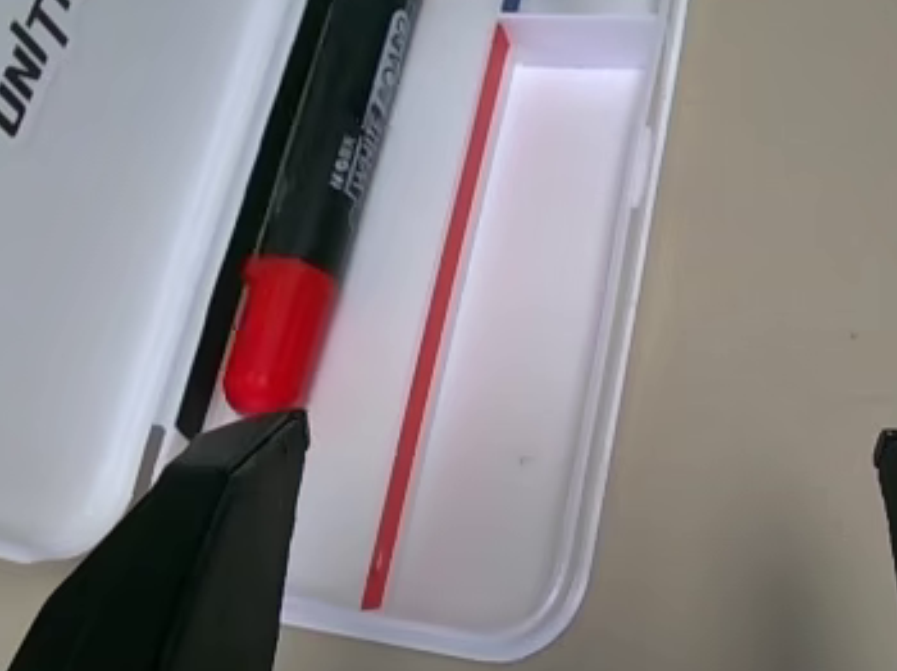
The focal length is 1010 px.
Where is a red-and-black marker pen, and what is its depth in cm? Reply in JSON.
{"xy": [337, 131], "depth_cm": 21.7}
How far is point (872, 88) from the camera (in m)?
0.21
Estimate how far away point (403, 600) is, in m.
0.19
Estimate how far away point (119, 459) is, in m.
0.20
